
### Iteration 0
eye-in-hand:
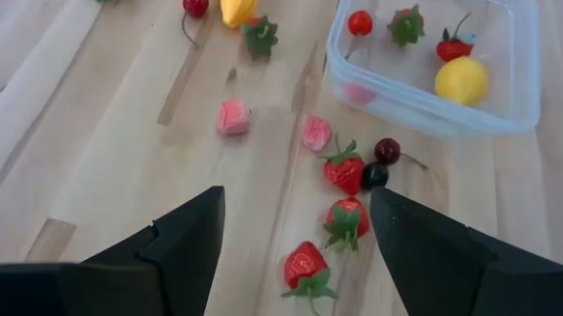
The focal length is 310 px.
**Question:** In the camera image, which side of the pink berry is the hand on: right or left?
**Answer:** Left.

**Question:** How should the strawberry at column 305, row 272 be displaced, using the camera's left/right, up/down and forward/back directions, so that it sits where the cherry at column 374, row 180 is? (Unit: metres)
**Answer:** Right by 0.060 m, up by 0.058 m, forward by 0.039 m.

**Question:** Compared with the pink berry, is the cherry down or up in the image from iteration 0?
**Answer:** Down.


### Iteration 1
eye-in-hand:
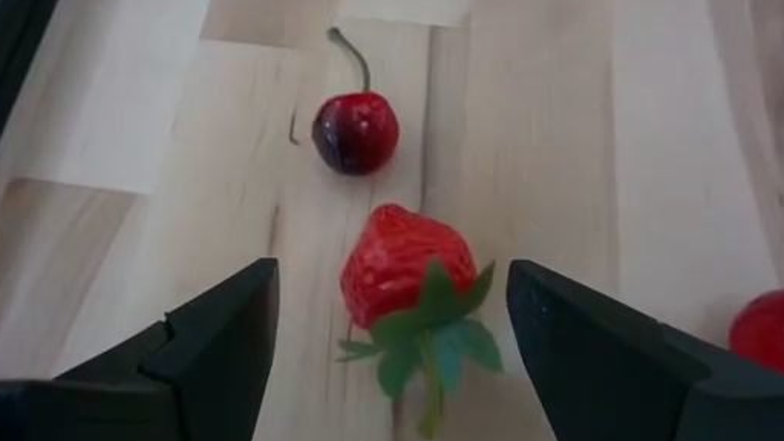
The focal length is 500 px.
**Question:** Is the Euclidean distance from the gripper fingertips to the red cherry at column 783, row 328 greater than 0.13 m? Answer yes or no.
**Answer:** No.

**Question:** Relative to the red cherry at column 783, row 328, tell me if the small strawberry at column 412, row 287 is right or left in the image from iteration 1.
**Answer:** Left.

